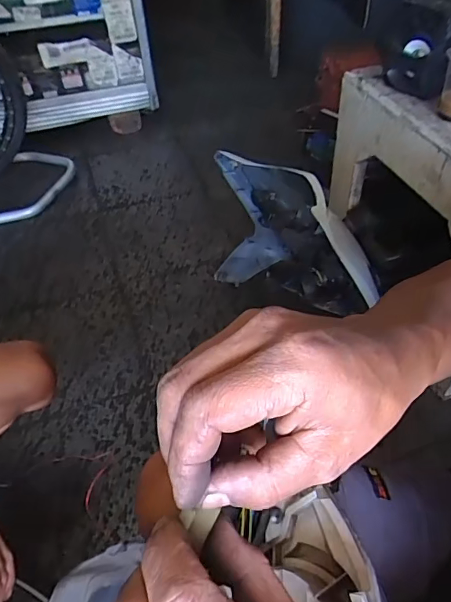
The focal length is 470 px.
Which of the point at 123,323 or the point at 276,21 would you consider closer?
the point at 123,323

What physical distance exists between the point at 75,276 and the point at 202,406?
100.3 cm

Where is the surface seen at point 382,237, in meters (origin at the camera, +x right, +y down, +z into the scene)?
(0.309, -0.124, 0.907)

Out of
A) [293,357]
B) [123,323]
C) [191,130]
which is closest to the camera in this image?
[293,357]

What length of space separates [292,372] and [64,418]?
78.7 centimetres

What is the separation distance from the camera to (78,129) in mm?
1478

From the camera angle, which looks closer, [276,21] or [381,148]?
[381,148]

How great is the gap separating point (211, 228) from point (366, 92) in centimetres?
48.9

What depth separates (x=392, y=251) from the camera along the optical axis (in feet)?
2.861

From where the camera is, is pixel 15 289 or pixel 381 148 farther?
pixel 15 289

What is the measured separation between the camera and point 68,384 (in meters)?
0.918

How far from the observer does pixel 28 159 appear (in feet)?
4.660

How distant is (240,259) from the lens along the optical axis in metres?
1.039

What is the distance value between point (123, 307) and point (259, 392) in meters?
0.883

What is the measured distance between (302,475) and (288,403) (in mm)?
38

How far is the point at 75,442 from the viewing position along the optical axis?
0.840 metres

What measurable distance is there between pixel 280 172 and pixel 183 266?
420mm

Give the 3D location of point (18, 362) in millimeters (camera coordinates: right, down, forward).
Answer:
(-271, 81, 623)

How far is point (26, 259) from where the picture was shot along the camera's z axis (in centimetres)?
119.5

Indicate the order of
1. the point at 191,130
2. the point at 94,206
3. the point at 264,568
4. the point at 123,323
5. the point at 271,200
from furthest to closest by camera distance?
1. the point at 191,130
2. the point at 94,206
3. the point at 123,323
4. the point at 271,200
5. the point at 264,568

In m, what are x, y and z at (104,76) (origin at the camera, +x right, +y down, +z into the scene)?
(-0.359, -0.666, 1.409)

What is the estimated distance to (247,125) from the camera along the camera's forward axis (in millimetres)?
1413

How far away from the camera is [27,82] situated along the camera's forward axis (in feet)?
4.500
